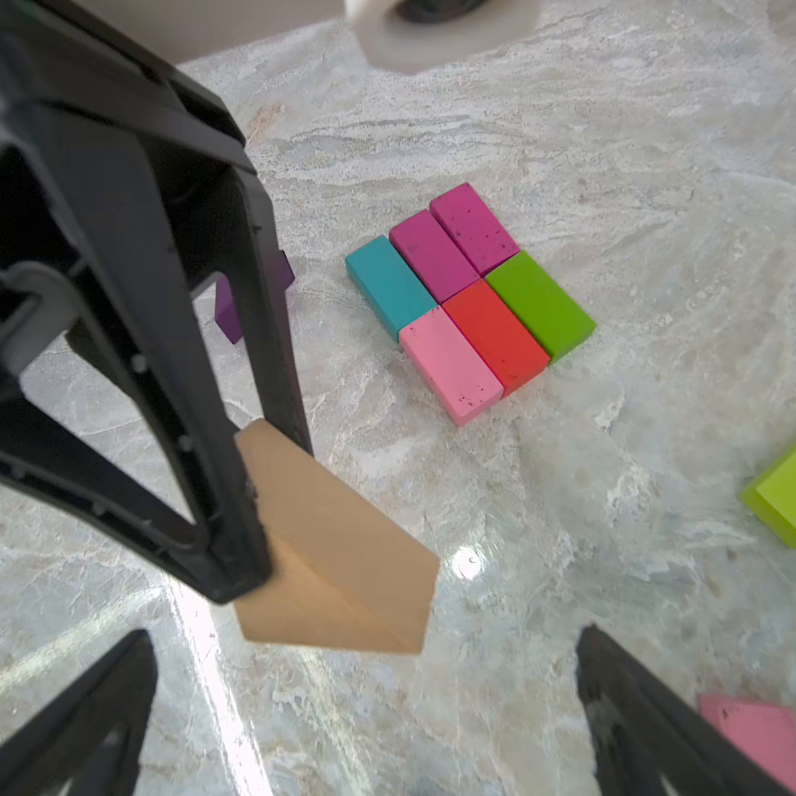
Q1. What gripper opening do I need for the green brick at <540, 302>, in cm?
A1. 3.0 cm

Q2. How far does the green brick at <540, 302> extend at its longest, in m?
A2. 0.062 m

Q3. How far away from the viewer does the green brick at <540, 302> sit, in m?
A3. 0.253 m

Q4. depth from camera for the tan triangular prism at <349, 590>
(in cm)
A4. 8.8 cm

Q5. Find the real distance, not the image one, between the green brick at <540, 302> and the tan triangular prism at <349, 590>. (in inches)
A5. 8.3 in

